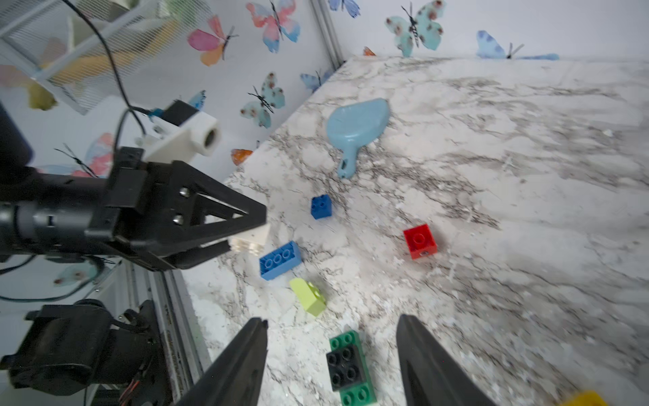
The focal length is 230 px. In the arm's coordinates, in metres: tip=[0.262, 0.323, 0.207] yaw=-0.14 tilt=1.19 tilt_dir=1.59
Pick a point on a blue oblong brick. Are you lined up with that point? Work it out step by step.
Blue oblong brick: pixel (280, 260)
Where the gripper would land if lowered vertically: (397, 377)
Error right in the image ≈ -0.148 m
Error up in the image ≈ 0.141 m
Image right, in the arm's axes = (cos(yaw), sin(yaw)) = (cos(-0.14), sin(-0.14)) = (0.990, -0.140)
Image up, in the arm's axes = (-sin(yaw), cos(yaw)) = (0.140, 0.990)
Move = error right · image right + error up · image up = -0.148 · (0.990, -0.140) + 0.141 · (0.140, 0.990) = (-0.127, 0.160) m
Goal = tip + move = (0.262, 0.323) + (-0.127, 0.160) = (0.135, 0.483) m
Length of the move = √((-0.127)² + 0.160²) = 0.204 m
Lined up (within 0.02 m)? 0.204 ≥ 0.02, so no
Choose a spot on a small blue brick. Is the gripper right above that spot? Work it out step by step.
Small blue brick: pixel (321, 206)
Where the gripper would land if lowered vertically: (397, 377)
Error right in the image ≈ -0.079 m
Error up in the image ≈ 0.217 m
Image right, in the arm's axes = (cos(yaw), sin(yaw)) = (cos(-0.14), sin(-0.14)) = (0.990, -0.140)
Image up, in the arm's axes = (-sin(yaw), cos(yaw)) = (0.140, 0.990)
Move = error right · image right + error up · image up = -0.079 · (0.990, -0.140) + 0.217 · (0.140, 0.990) = (-0.048, 0.226) m
Goal = tip + move = (0.262, 0.323) + (-0.048, 0.226) = (0.214, 0.549) m
Length of the move = √((-0.048)² + 0.226²) = 0.231 m
Lined up (within 0.02 m)? 0.231 ≥ 0.02, so no
